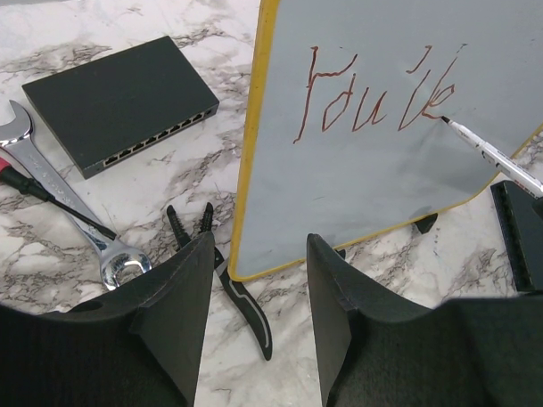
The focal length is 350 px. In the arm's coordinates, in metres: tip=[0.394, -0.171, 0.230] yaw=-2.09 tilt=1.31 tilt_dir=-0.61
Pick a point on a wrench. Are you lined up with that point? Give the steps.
Wrench: at (12, 137)
Going straight down, the gripper lands at: (195, 302)
Error right in the image: about -0.182 m
Error up in the image: about 0.137 m
Image right, in the arm's axes = (cos(yaw), sin(yaw)) = (cos(-2.09), sin(-2.09)) = (-0.496, -0.868)
Image up, in the arm's axes = (-sin(yaw), cos(yaw)) = (0.868, -0.496)
Move = error right * image right + error up * image up = -0.182 * (-0.496, -0.868) + 0.137 * (0.868, -0.496) = (0.209, 0.090) m
Target = tip + move = (0.394, -0.171) + (0.209, 0.090) = (0.603, -0.081) m
Distance to move = sqrt(0.209^2 + 0.090^2) = 0.228 m
Lined up (within 0.02 m)? 0.228 >= 0.02, so no
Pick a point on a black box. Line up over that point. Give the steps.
Black box: at (107, 108)
Going straight down, the gripper lands at: (195, 302)
Error right in the image: about -0.107 m
Error up in the image: about 0.176 m
Image right, in the arm's axes = (cos(yaw), sin(yaw)) = (cos(-2.09), sin(-2.09)) = (-0.496, -0.868)
Image up, in the arm's axes = (-sin(yaw), cos(yaw)) = (0.868, -0.496)
Move = error right * image right + error up * image up = -0.107 * (-0.496, -0.868) + 0.176 * (0.868, -0.496) = (0.206, 0.006) m
Target = tip + move = (0.394, -0.171) + (0.206, 0.006) = (0.600, -0.165) m
Distance to move = sqrt(0.206^2 + 0.006^2) = 0.206 m
Lined up before moving (within 0.02 m)? 0.206 >= 0.02, so no
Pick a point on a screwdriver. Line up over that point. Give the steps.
Screwdriver: at (0, 170)
Going straight down, the gripper lands at: (195, 302)
Error right in the image: about -0.177 m
Error up in the image: about 0.099 m
Image right, in the arm's axes = (cos(yaw), sin(yaw)) = (cos(-2.09), sin(-2.09)) = (-0.496, -0.868)
Image up, in the arm's axes = (-sin(yaw), cos(yaw)) = (0.868, -0.496)
Move = error right * image right + error up * image up = -0.177 * (-0.496, -0.868) + 0.099 * (0.868, -0.496) = (0.174, 0.105) m
Target = tip + move = (0.394, -0.171) + (0.174, 0.105) = (0.568, -0.066) m
Distance to move = sqrt(0.174^2 + 0.105^2) = 0.203 m
Lined up before moving (within 0.02 m)? 0.203 >= 0.02, so no
